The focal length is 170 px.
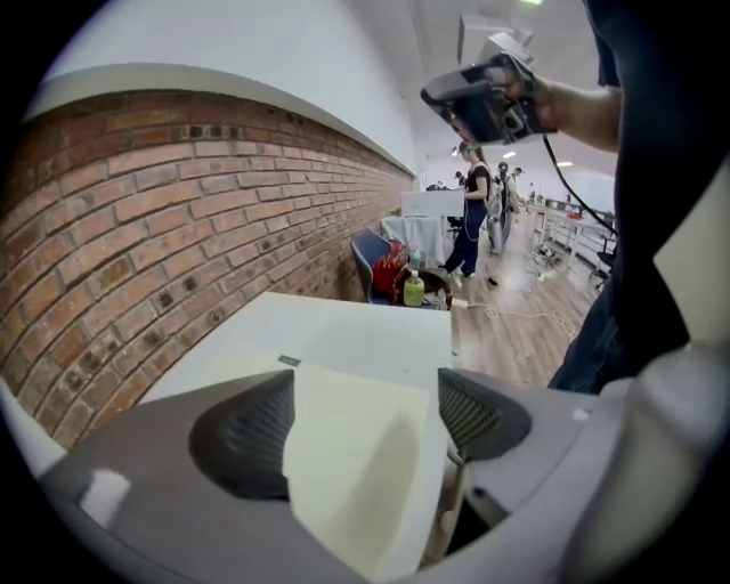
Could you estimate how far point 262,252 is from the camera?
55.9 centimetres

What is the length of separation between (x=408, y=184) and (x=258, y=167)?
148.16 inches

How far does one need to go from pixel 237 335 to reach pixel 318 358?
260mm

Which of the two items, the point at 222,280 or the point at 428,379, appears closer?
the point at 428,379

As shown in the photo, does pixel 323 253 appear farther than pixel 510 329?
No

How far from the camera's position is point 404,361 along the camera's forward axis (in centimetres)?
27.9

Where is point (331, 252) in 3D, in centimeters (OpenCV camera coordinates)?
(-21.2, -20.9, 97.5)

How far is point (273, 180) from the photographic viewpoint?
0.55 meters

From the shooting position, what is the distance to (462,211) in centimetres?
140.9

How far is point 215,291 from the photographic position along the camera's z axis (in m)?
0.41

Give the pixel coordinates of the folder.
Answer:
[365, 457]

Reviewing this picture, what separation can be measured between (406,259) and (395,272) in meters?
0.13

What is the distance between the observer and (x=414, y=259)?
1030mm

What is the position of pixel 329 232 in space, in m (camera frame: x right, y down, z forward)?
(-0.220, -0.321, 0.936)

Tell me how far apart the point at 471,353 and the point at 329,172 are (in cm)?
150.5

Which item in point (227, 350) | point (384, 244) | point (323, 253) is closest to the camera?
point (227, 350)

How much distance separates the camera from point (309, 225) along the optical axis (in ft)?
2.57

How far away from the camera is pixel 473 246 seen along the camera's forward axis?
66.94 inches
